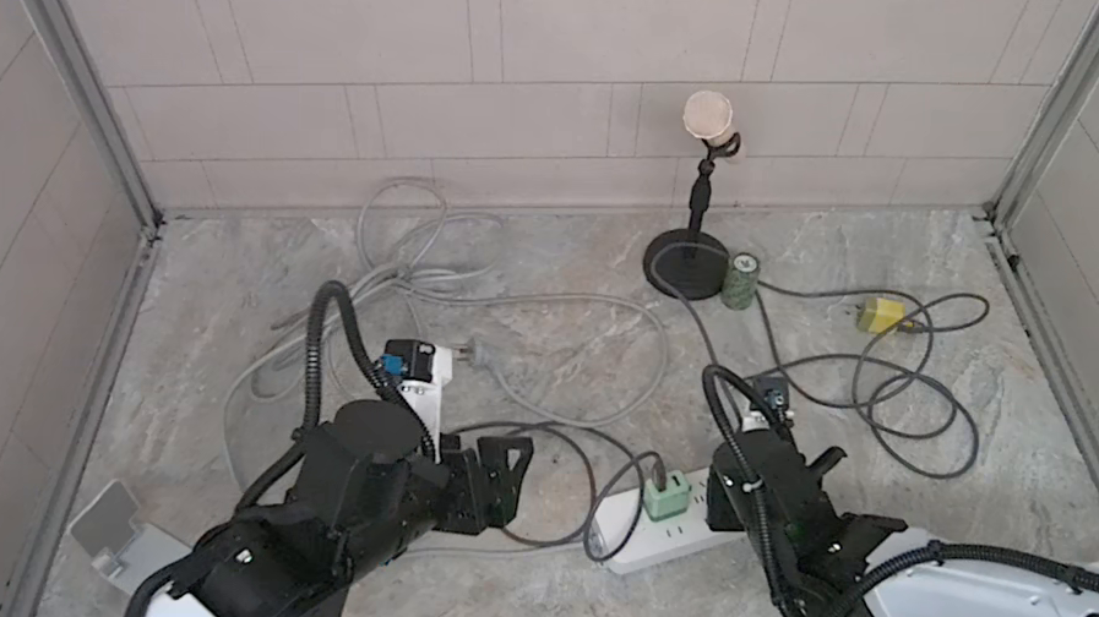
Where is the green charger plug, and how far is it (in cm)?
(674, 498), 87.3 cm
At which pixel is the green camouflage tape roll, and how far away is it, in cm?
(740, 278), 107.0 cm
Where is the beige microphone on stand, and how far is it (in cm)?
(686, 262), 114.0 cm
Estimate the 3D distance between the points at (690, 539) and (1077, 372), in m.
0.566
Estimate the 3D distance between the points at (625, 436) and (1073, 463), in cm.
48.4
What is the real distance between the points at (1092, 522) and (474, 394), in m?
0.663
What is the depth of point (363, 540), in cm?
58.3
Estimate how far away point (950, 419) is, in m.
1.007
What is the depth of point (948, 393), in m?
1.033
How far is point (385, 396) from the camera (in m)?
0.638
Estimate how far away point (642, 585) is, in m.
0.890
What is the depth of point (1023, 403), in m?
1.025
